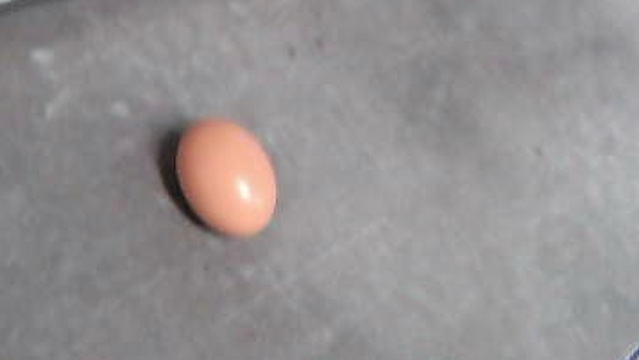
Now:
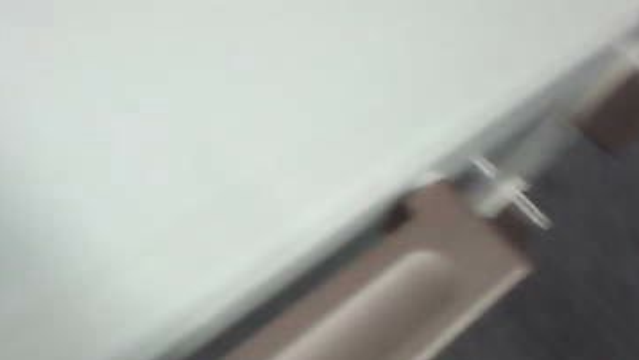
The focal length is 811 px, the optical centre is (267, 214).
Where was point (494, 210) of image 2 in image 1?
out of view
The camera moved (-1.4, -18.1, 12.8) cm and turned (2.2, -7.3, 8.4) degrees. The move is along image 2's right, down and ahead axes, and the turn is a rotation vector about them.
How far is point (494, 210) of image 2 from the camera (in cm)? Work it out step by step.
Match in image 1: out of view, so can't triangulate
Depth by eye: about 30.5 cm
